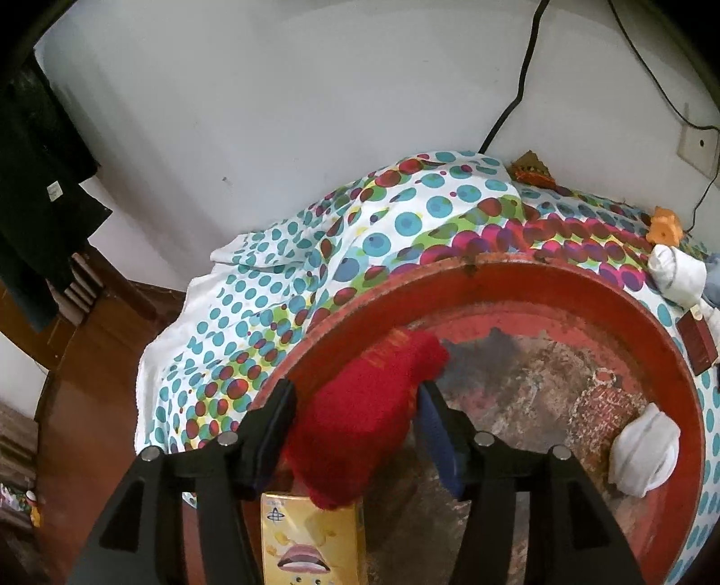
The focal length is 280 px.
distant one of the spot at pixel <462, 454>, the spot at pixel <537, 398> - The spot at pixel <537, 398>
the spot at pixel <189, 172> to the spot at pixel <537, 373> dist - 645 mm
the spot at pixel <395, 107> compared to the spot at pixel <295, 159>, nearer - The spot at pixel <395, 107>
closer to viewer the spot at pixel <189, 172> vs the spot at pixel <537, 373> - The spot at pixel <537, 373>
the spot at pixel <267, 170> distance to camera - 409 mm
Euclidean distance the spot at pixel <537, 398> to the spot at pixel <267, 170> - 477 mm
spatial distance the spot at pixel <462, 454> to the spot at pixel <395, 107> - 351 mm
